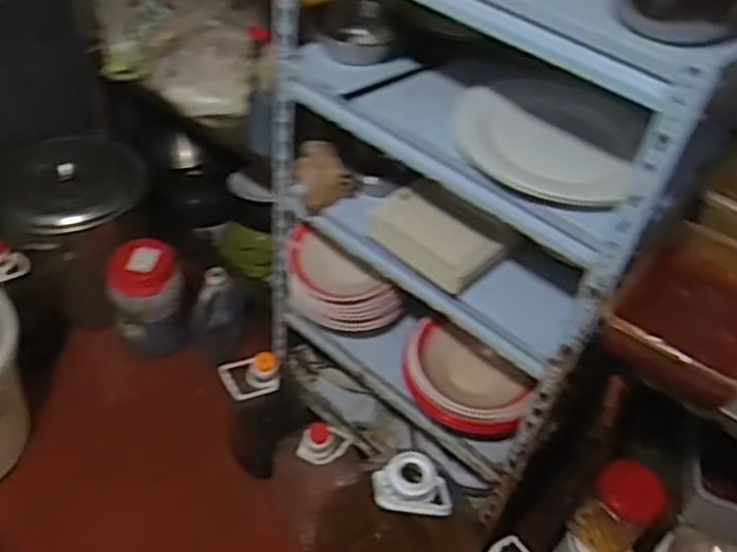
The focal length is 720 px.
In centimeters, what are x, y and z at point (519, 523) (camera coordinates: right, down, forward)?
(27.4, 45.1, 131.8)

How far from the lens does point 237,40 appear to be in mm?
1650

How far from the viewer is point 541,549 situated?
4.378ft

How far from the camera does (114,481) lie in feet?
5.200

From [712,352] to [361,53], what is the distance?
0.640m

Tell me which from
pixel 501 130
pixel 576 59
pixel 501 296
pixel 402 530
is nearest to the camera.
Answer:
pixel 576 59

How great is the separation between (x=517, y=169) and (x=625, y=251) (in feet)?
0.537

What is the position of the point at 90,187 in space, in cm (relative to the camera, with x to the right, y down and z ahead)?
(-70.3, -22.4, 181.8)

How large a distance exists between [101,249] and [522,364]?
1102 mm

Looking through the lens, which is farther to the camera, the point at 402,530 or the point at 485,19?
the point at 402,530

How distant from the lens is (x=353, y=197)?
121.4cm

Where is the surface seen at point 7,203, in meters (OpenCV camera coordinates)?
(-0.853, -0.173, 1.702)

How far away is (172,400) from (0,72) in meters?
0.847

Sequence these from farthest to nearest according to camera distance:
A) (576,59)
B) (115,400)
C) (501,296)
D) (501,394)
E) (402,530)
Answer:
1. (115,400)
2. (402,530)
3. (501,394)
4. (501,296)
5. (576,59)

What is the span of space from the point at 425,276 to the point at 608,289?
0.289 meters

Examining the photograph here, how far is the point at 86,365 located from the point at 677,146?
145.9cm

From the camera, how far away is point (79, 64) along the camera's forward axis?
172.7 cm

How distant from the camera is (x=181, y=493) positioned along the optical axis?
1.545 metres

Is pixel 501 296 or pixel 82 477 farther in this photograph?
pixel 82 477

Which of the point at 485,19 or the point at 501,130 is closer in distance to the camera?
the point at 485,19

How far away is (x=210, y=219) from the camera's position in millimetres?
1979

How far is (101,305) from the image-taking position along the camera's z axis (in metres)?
1.745

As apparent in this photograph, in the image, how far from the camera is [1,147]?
5.417ft
